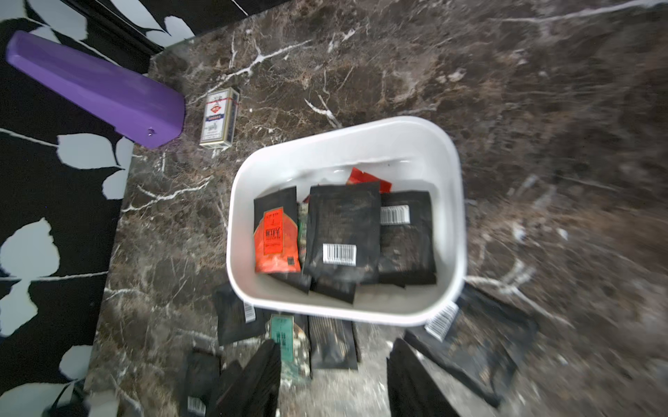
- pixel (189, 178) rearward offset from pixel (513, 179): 8.1 in.
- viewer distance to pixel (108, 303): 19.0 in.
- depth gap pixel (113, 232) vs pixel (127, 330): 3.4 in.
